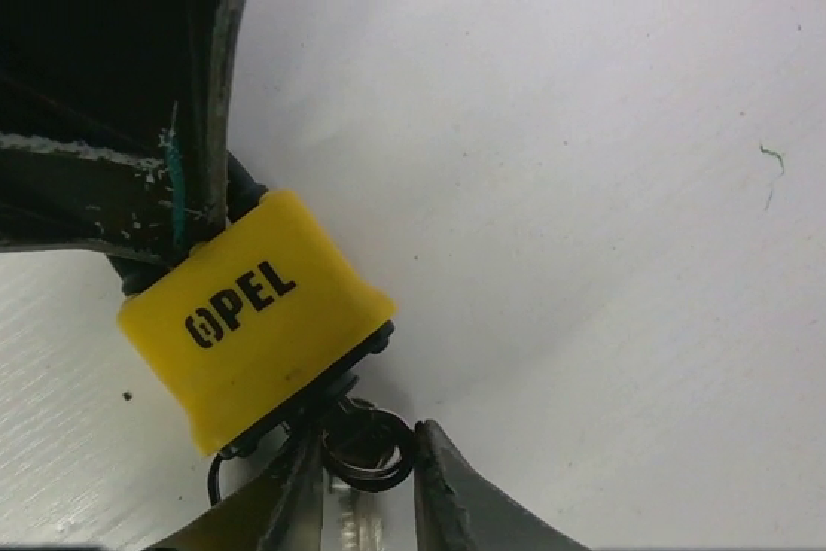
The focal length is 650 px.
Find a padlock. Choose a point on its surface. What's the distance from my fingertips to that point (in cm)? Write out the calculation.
Where the fingertips would meet: pixel (367, 432), depth ≈ 15.0 cm
Padlock: pixel (253, 326), depth ≈ 12.2 cm
Forward = object depth − fingertip depth = 12.2 − 15.0 = -2.8 cm
Right of the fingertips ≈ -2.1 cm
Down from the fingertips ≈ -2.3 cm
Straight-line distance = √(forward² + right² + down²) = √((-2.8)² + (-2.1)² + (-2.3)²) = 4.2 cm
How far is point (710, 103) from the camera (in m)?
0.178
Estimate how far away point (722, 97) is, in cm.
17.9
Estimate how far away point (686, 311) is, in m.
0.179
